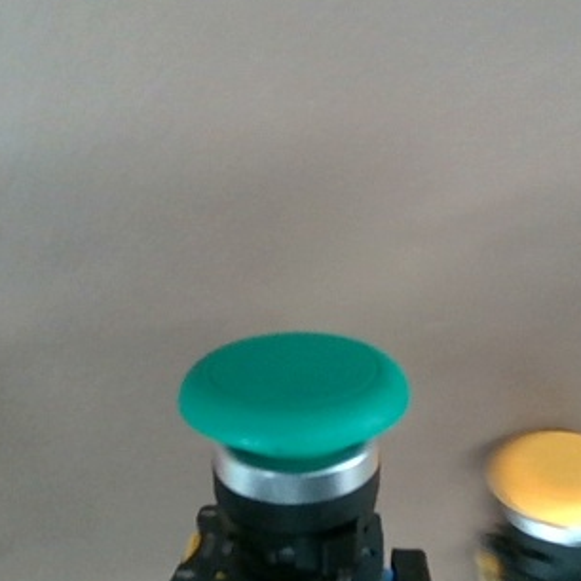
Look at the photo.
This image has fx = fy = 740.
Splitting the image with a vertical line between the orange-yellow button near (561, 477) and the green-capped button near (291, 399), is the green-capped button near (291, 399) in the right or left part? Left.
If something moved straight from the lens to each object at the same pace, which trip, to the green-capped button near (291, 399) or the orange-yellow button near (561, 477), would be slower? The orange-yellow button.
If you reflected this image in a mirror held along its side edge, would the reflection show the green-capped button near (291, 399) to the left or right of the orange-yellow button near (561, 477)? Right.
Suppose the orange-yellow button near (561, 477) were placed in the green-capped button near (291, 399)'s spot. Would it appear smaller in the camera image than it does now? No.
